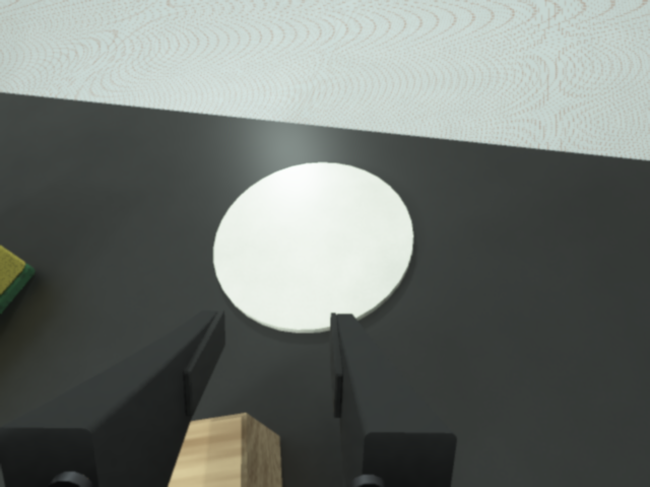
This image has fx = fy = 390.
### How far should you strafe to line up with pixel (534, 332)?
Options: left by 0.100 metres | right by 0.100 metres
right by 0.100 metres

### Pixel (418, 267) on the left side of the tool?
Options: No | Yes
No

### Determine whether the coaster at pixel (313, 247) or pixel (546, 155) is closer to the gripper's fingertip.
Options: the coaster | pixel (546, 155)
the coaster

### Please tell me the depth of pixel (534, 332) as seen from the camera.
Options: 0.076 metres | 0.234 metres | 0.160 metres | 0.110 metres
0.160 metres

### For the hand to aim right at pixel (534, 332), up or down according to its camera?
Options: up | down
down

